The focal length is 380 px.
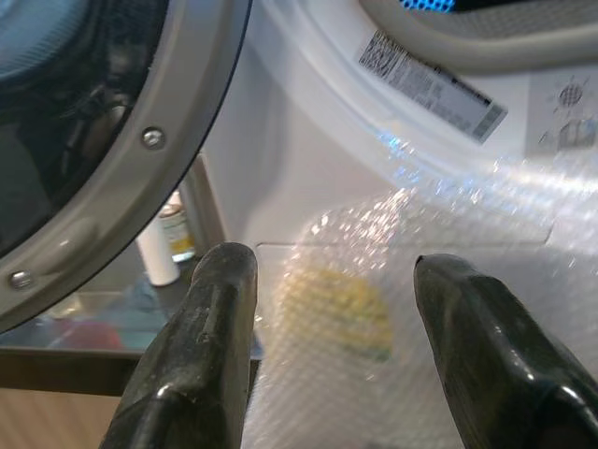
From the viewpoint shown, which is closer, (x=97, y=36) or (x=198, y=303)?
(x=198, y=303)

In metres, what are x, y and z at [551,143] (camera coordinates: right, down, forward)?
(0.141, -0.046, 0.212)

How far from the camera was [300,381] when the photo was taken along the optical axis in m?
0.27

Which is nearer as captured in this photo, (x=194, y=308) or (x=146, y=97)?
(x=194, y=308)

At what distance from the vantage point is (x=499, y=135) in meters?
0.22

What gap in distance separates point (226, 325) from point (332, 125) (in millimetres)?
171

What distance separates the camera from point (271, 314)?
0.27m

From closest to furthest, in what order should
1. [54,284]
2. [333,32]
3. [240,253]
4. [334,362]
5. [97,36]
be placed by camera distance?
[240,253], [97,36], [54,284], [333,32], [334,362]

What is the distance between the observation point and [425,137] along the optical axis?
219mm

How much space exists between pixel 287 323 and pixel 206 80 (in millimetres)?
164

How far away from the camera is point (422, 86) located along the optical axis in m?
0.22

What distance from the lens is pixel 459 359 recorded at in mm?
75

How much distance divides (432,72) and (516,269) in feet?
0.40

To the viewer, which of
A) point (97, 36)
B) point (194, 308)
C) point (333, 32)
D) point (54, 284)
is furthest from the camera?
point (333, 32)

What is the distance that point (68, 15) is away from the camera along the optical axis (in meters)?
0.14

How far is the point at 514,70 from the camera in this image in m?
0.20

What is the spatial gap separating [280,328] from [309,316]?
2.5 cm

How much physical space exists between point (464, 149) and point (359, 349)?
146mm

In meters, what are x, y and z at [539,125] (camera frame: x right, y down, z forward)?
(0.134, -0.055, 0.211)

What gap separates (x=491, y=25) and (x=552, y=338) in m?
0.21

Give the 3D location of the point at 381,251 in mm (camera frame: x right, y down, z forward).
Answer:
(48, 16, 229)

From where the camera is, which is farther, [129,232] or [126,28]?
[129,232]

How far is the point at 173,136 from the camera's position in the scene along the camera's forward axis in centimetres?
16.9
